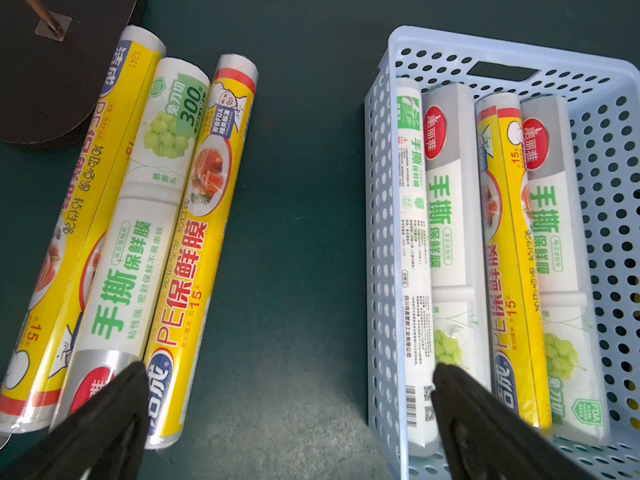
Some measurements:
(1) In a selfie-style mirrored version of this photo, is the basket at pixel (627, 287) on the right side?
A: no B: yes
Solution: A
(2) Would a gripper starting at the left edge of the image have less or more risk of hitting the basket at pixel (627, 287) than one at the right edge?
A: more B: less
Solution: B
